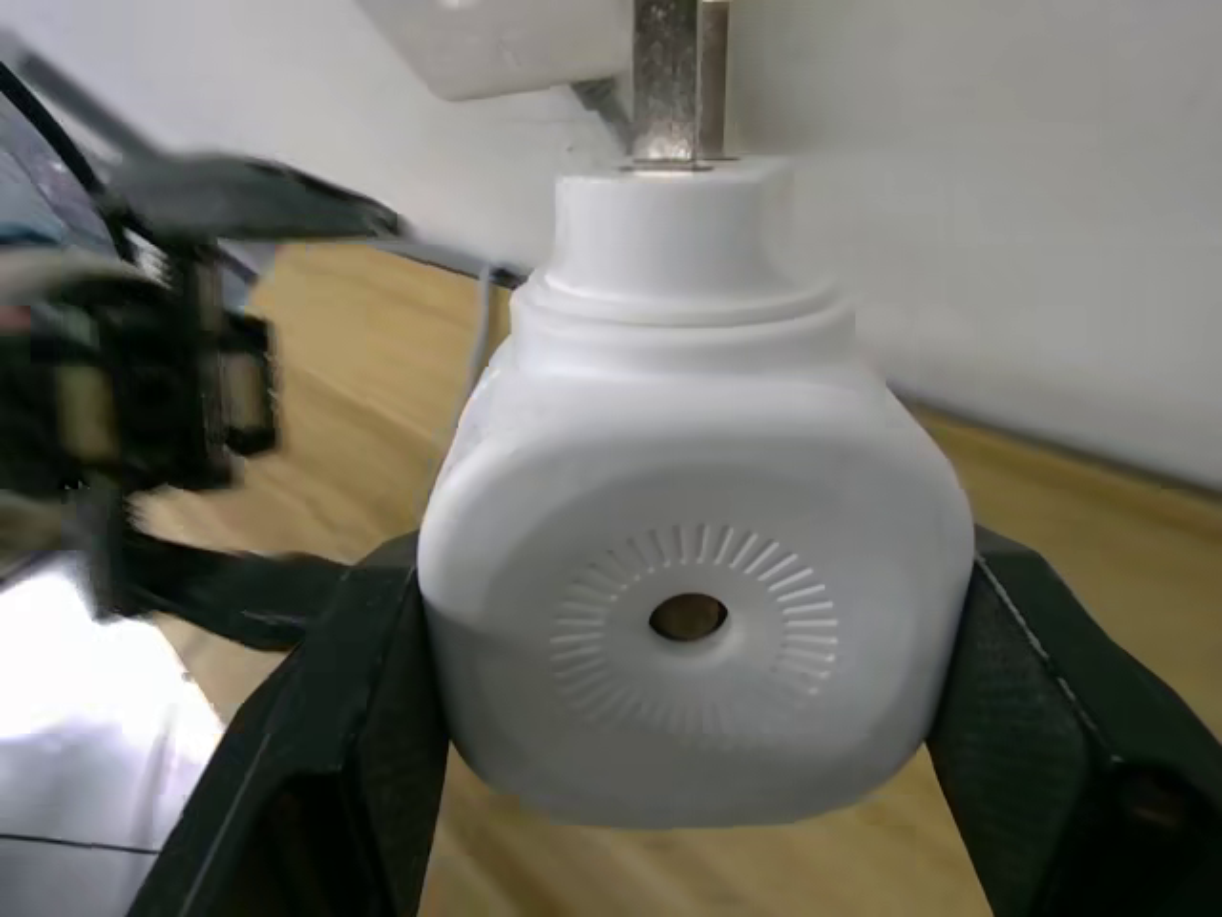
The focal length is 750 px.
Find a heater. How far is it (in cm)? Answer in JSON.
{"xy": [688, 595], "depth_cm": 7.9}
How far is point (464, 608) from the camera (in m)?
0.074
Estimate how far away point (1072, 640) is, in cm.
6.5
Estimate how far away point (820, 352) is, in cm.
7.0
